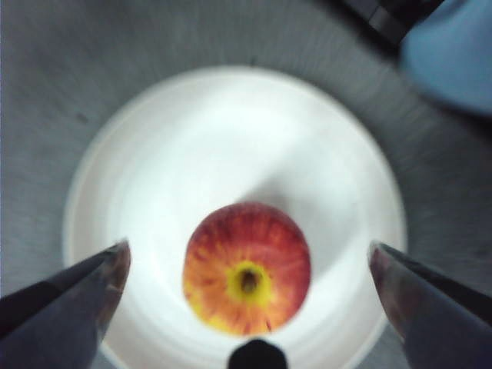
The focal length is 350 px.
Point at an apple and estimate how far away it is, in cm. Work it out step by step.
Position in the image: (247, 272)
Opposite edges: (246, 202), (246, 334)
Size in the image = 334 - 202 = 132 px
True size: about 6.2 cm
Distance = focal length * true size / size in the image = 350 * 6.2 / 132 = 16.4 cm
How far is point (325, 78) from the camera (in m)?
0.23
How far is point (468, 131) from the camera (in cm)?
22.4
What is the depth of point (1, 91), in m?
0.24
